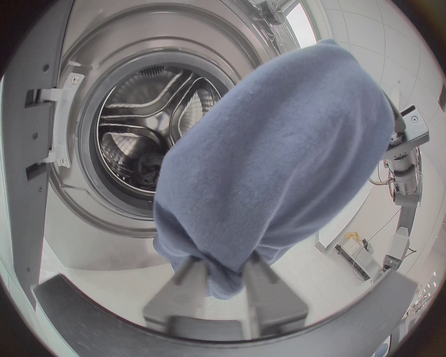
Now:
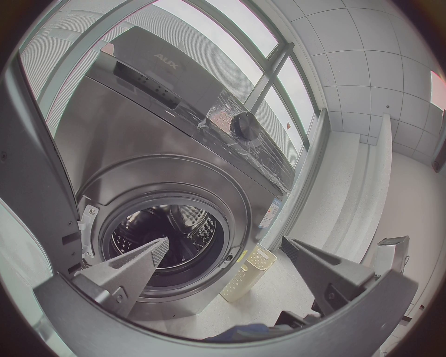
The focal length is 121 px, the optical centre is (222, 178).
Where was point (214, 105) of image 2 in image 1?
out of view
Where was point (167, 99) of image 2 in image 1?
out of view
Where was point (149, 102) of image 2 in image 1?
out of view
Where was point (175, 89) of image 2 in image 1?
out of view
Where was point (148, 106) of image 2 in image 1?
out of view
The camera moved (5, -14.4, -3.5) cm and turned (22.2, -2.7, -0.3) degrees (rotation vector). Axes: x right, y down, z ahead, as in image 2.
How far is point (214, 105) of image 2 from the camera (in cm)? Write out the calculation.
Same point in image 1: out of view, so can't triangulate
Depth by eye: about 18.6 cm
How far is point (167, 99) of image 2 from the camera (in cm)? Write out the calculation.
Same point in image 1: out of view, so can't triangulate
Depth by eye: about 15.0 cm
